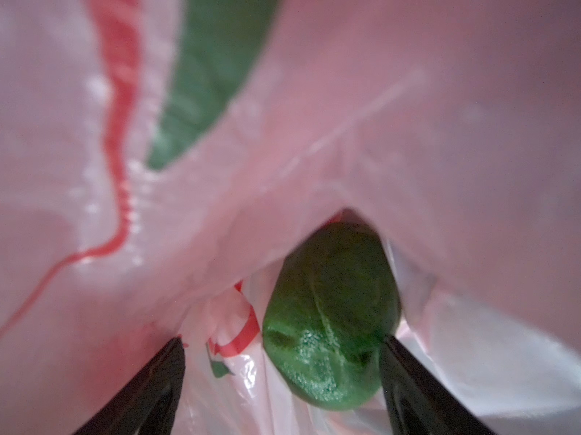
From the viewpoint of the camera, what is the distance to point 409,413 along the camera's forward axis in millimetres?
81

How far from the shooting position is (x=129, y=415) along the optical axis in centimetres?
6.2

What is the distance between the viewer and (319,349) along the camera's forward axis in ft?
0.308

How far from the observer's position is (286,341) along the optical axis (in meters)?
0.099

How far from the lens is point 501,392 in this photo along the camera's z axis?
11.3 cm

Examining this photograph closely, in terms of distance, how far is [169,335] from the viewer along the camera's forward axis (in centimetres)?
13.5

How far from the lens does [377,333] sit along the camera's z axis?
0.317 ft

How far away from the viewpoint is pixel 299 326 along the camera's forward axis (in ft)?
0.317

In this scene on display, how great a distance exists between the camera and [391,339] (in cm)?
9.0
